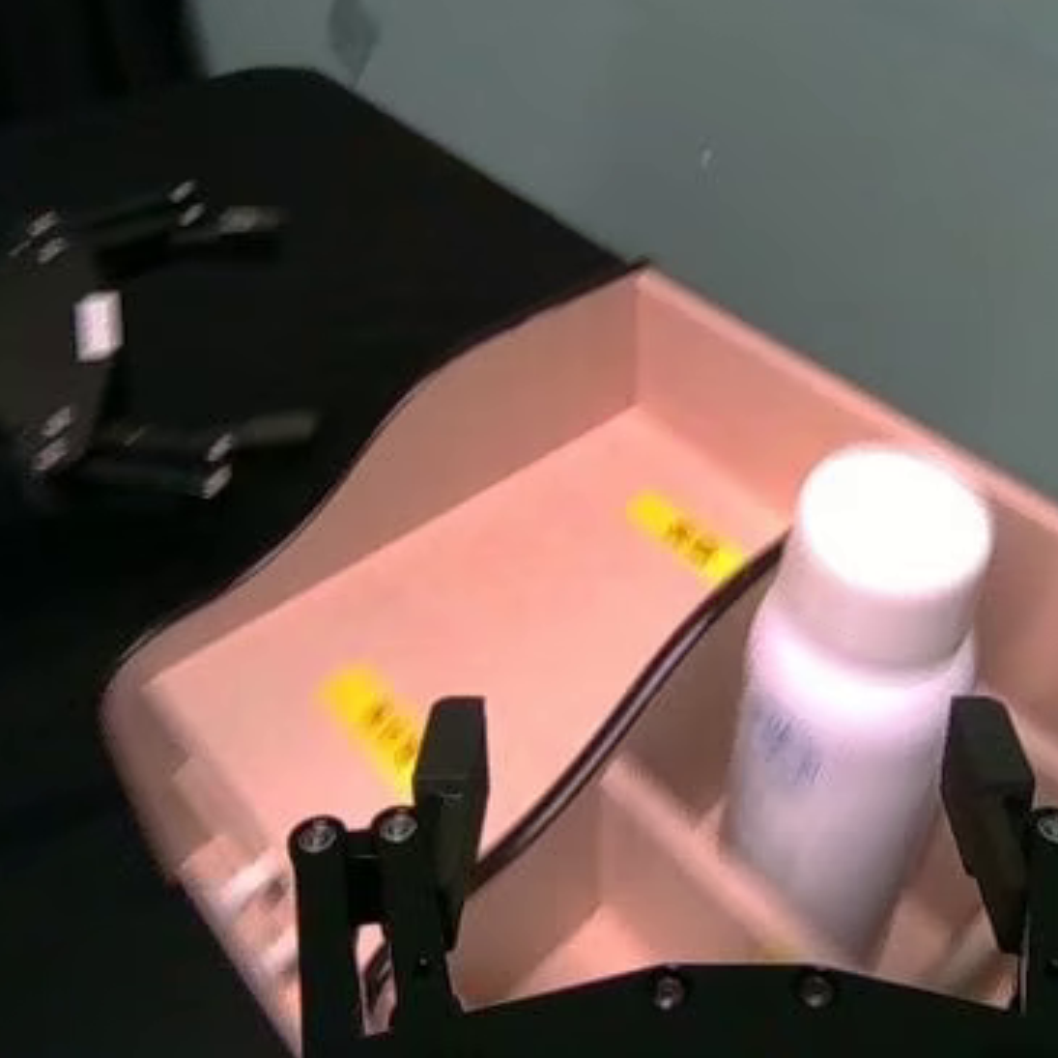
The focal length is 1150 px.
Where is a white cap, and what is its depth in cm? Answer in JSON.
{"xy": [888, 549], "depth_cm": 19.3}
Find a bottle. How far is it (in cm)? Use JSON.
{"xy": [862, 630], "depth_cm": 19.5}
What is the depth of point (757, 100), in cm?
52.3
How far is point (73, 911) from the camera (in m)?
0.325
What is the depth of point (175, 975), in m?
0.312
